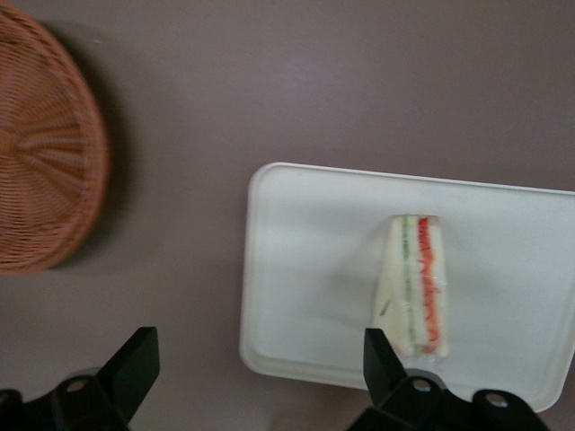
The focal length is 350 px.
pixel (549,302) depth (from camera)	37.9 cm
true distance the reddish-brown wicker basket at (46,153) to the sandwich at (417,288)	42.8 cm
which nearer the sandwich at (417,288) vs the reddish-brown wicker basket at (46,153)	the sandwich
